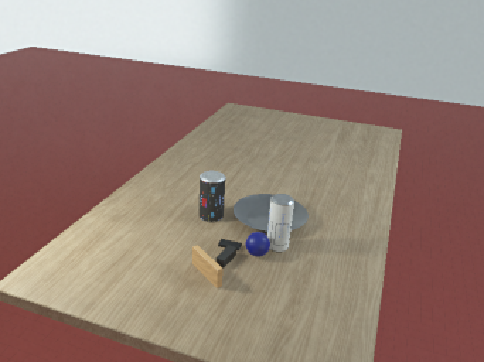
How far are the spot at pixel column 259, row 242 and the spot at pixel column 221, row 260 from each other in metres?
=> Around 0.097 m.
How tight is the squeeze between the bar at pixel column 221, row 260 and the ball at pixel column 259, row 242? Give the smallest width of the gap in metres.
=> Around 0.022 m.
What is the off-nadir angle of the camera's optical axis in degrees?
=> Around 64°.
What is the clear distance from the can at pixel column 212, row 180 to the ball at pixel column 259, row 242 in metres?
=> Around 0.136 m.
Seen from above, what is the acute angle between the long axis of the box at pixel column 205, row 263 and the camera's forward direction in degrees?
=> Around 38°.
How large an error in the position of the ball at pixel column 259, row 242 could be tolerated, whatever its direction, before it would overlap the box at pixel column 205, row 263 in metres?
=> Around 0.109 m.
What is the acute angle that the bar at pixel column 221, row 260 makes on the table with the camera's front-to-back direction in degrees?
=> Around 26°.
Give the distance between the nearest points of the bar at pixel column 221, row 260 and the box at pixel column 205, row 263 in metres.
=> Around 0.029 m.
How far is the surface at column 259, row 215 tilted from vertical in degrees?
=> Around 90°.
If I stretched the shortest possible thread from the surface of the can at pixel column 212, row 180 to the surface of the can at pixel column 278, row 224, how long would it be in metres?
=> Around 0.148 m.
